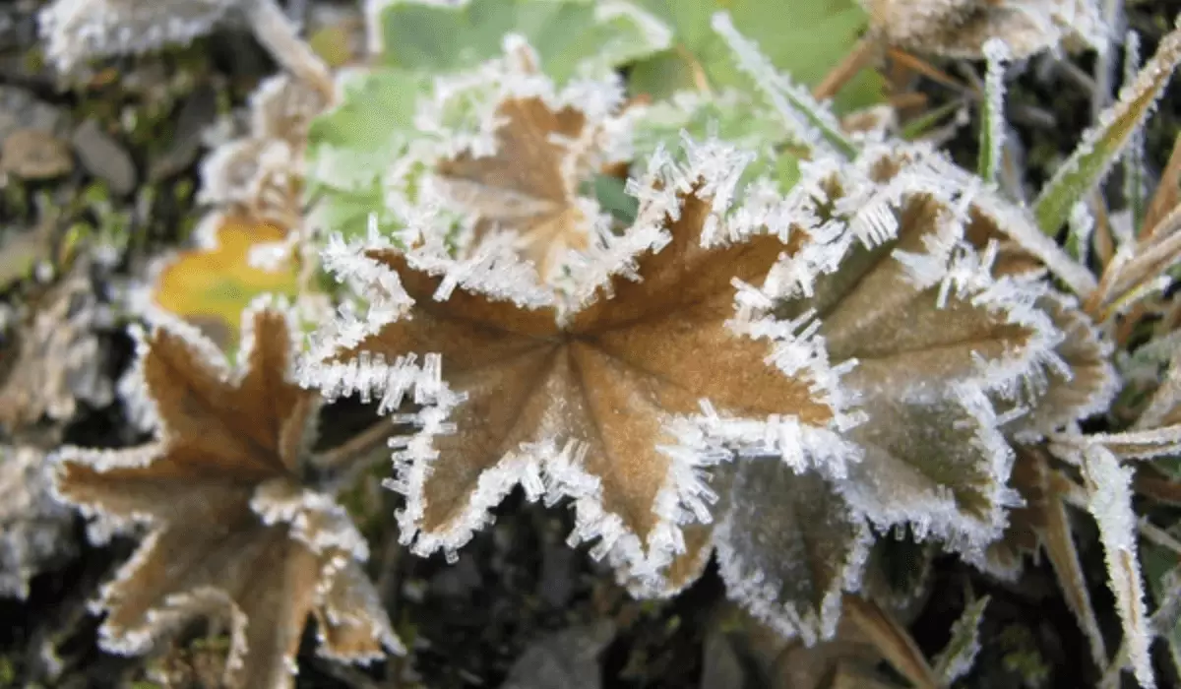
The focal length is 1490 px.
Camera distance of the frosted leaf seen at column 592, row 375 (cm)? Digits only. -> 13.2
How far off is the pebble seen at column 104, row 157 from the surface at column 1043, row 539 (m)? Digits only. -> 0.121
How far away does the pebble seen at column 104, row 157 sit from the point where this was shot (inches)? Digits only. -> 7.4
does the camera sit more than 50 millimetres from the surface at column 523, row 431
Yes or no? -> Yes.
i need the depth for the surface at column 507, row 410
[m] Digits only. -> 0.130
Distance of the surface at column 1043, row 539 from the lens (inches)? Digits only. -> 5.7
